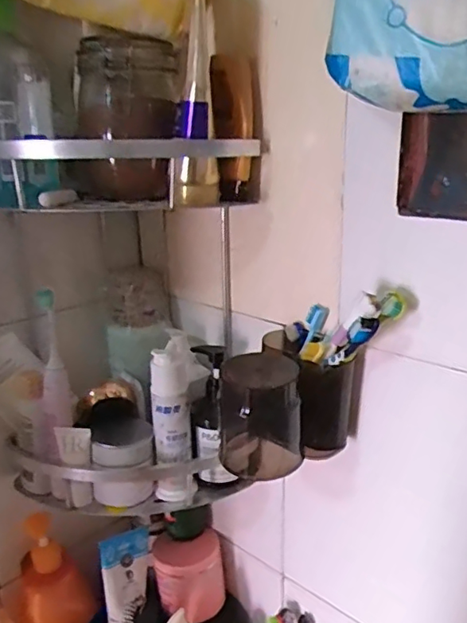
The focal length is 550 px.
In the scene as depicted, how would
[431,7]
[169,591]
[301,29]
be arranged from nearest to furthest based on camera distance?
[431,7] → [301,29] → [169,591]

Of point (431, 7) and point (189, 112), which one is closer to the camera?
point (431, 7)

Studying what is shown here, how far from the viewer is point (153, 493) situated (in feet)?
1.954

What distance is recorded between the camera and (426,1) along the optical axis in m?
0.340

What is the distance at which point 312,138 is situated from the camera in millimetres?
503

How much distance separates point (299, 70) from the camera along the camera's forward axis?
48.4 centimetres

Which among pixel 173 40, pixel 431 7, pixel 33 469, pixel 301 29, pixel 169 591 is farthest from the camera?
pixel 169 591

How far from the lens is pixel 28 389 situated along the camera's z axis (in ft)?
1.949

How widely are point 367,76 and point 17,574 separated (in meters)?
0.643

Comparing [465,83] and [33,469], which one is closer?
[465,83]

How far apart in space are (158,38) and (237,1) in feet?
0.257

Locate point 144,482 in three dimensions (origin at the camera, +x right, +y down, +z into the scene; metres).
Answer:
(-0.097, 0.186, 0.586)

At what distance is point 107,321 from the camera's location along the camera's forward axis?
68.3 centimetres

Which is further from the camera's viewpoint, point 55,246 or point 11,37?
point 55,246

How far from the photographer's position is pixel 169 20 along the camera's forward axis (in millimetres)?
502

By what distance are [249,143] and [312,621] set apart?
0.556 metres

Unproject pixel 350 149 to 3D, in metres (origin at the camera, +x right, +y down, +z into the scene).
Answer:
(0.095, -0.129, 0.459)

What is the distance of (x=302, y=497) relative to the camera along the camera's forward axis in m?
0.624

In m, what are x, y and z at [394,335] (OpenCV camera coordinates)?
(0.139, 0.021, 0.479)

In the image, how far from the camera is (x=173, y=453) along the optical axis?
578 millimetres

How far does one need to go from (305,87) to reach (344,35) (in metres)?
0.112

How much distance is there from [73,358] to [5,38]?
34.1cm

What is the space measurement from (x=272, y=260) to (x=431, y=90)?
0.773ft
